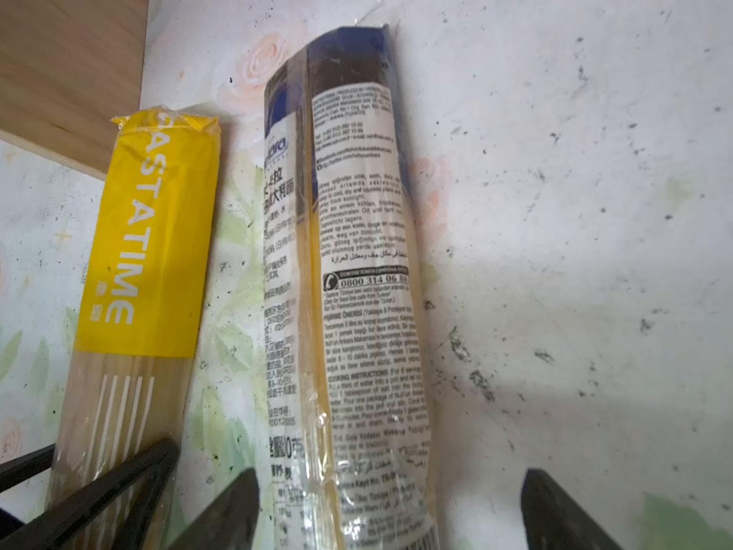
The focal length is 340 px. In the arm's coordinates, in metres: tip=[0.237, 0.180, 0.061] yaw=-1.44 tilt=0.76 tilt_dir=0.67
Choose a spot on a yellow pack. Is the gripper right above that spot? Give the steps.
Yellow pack: at (150, 246)
Going straight down, the gripper lands at: (423, 460)
Gap right in the picture ≈ -0.168 m
Gap up in the picture ≈ 0.094 m
Picture right, in the arm's axes = (cos(yaw), sin(yaw)) = (cos(-1.44), sin(-1.44)) = (0.130, -0.991)
Picture up, in the arm's axes = (-sin(yaw), cos(yaw)) = (0.991, 0.130)
Move = gap right * picture right + gap up * picture up = -0.168 * (0.130, -0.991) + 0.094 * (0.991, 0.130) = (0.071, 0.179) m
Goal = tip + move = (0.237, 0.180) + (0.071, 0.179) = (0.308, 0.359) m
Distance to move = sqrt(0.071^2 + 0.179^2) = 0.193 m
Lined up (within 0.02 m)? 0.193 >= 0.02, so no
